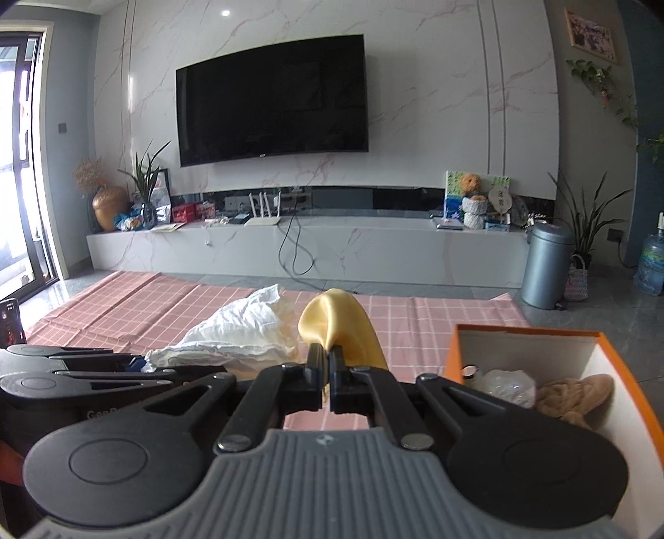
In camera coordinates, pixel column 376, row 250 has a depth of 155.4cm.
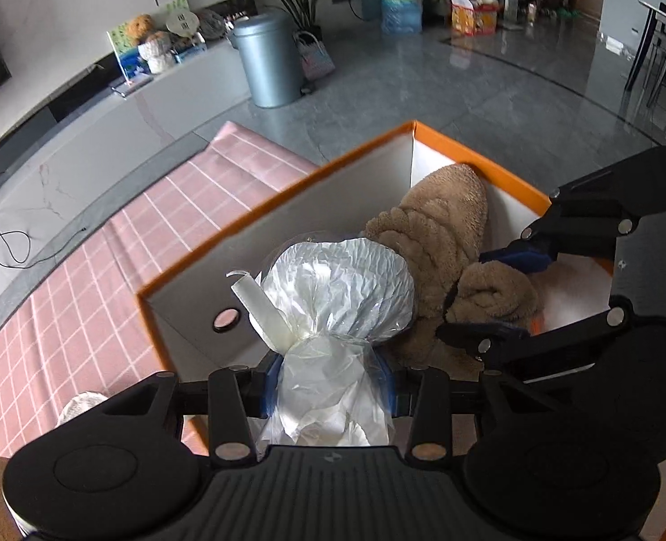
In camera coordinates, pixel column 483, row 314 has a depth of 15.5cm.
